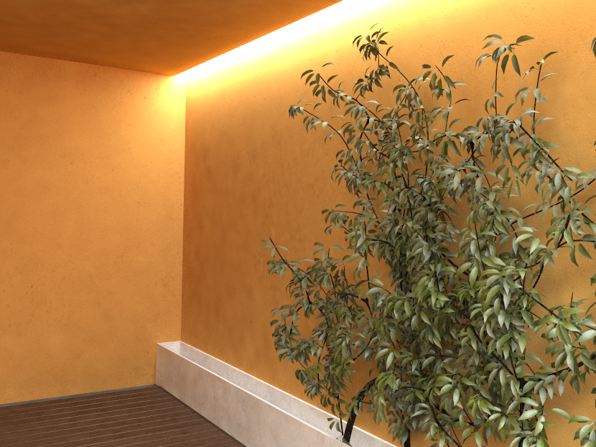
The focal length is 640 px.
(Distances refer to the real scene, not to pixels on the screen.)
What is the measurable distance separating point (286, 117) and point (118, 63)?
198 cm

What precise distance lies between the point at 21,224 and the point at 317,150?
284 cm

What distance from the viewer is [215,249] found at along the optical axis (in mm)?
5677

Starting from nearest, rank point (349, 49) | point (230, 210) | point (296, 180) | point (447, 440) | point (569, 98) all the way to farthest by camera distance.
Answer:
point (569, 98) → point (447, 440) → point (349, 49) → point (296, 180) → point (230, 210)

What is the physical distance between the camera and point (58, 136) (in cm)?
566

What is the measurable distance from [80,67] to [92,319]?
7.51ft

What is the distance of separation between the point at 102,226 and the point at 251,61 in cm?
210

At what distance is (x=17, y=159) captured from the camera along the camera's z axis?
5.49 meters

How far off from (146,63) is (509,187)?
4.01m

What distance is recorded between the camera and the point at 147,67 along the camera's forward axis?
5855mm

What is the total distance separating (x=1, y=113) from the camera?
5.41m

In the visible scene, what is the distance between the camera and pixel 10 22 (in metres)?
4.54

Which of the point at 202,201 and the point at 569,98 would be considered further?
the point at 202,201

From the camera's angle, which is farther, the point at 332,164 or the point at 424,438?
the point at 332,164

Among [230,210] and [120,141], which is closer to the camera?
[230,210]

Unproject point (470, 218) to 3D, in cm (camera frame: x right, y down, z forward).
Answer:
(67, -2, 248)

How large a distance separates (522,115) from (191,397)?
3835 mm

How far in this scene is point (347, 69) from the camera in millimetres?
4032

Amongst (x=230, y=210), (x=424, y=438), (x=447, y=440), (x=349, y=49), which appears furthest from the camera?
(x=230, y=210)

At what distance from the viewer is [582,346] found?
7.99ft

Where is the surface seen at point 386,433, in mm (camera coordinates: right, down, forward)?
(512, 1213, 3671)

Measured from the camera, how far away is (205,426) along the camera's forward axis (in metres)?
5.00

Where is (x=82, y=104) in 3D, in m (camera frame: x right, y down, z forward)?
(-1.95, -1.07, 5.76)
